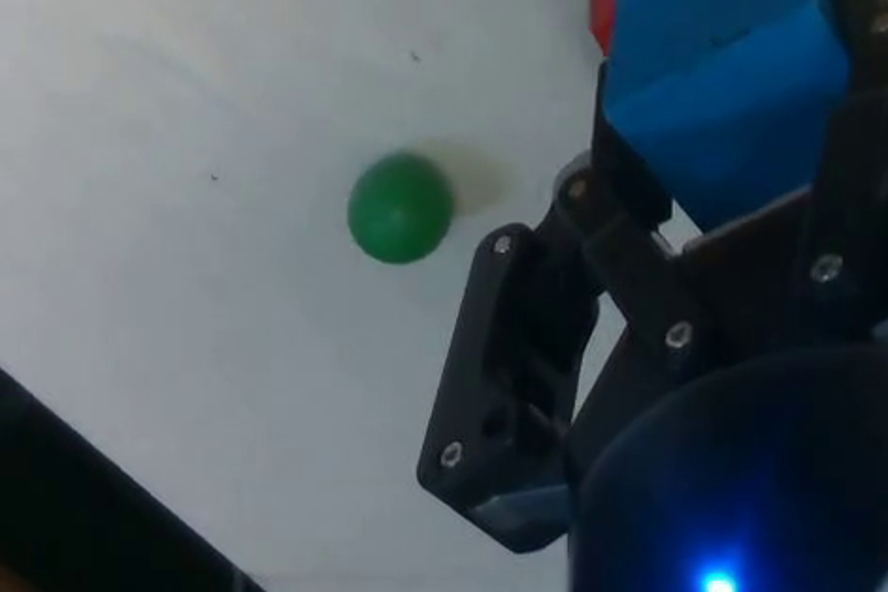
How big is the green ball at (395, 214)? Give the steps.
Real span: about 4.5 cm
Opposite edges: (361, 248), (440, 170)
Span in pixels = sqrt((440 - 361)^2 + (248 - 170)^2) = 111 px
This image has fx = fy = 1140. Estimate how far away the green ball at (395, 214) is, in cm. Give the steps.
Depth = focal length * real span / span in pixels = 1140 * 4.5 / 111 = 46.2 cm
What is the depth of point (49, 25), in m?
0.44
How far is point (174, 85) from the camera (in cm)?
46.3
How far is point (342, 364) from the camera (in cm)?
57.5
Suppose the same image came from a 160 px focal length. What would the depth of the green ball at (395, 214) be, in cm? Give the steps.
Depth = focal length * real span / span in pixels = 160 * 4.5 / 111 = 6.5 cm
